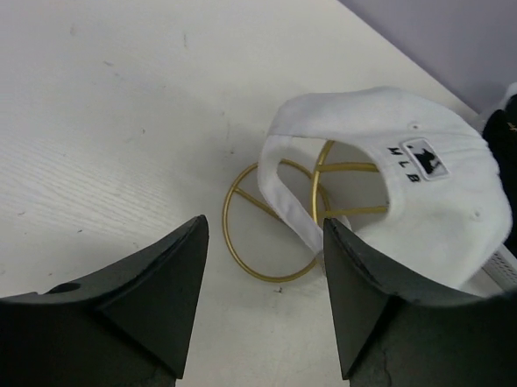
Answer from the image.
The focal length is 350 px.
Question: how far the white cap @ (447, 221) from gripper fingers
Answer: approx. 10.2 centimeters

